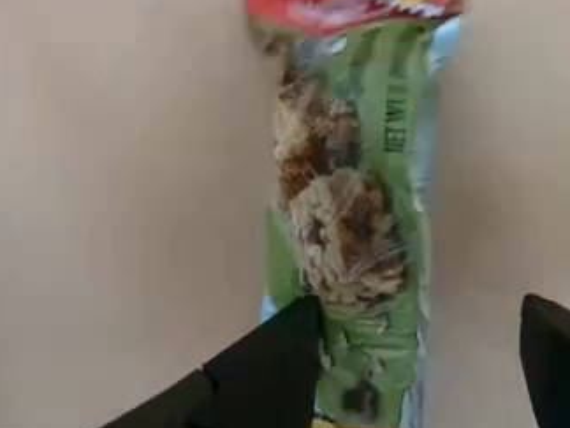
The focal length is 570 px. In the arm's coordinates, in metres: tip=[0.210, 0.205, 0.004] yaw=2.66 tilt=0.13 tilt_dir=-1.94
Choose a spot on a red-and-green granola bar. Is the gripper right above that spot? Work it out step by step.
Red-and-green granola bar: pixel (359, 203)
Spot straight below the gripper: (418, 316)
Gap right in the picture: about -0.011 m
Gap up in the picture: about 0.023 m
Picture right, in the arm's axes = (cos(yaw), sin(yaw)) = (cos(2.66), sin(2.66)) = (-0.886, 0.463)
Picture up, in the arm's axes = (-sin(yaw), cos(yaw)) = (-0.463, -0.886)
Move = gap right * picture right + gap up * picture up = -0.011 * (-0.886, 0.463) + 0.023 * (-0.463, -0.886) = (-0.001, -0.025) m
Target = tip + move = (0.210, 0.205) + (-0.001, -0.025) = (0.209, 0.180) m
Distance to move = sqrt((-0.001)^2 + (-0.025)^2) = 0.025 m
Lined up (within 0.02 m)? 0.025 >= 0.02, so no
